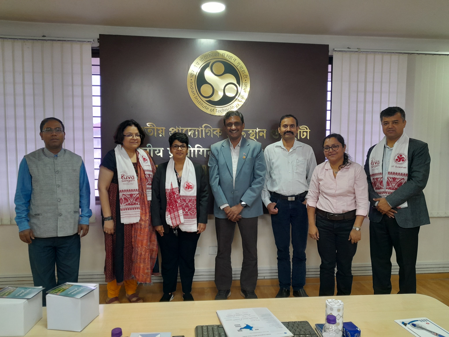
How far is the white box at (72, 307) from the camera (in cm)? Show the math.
Edges: (46, 307), (98, 307)
Actual size ≈ 20.7 cm
Size in the image = 98 - 46 = 52 px
Focal length ≈ 350 px
Distance = focal length · actual size / size in the image = 350 · 20.7 / 52 = 139.3 cm
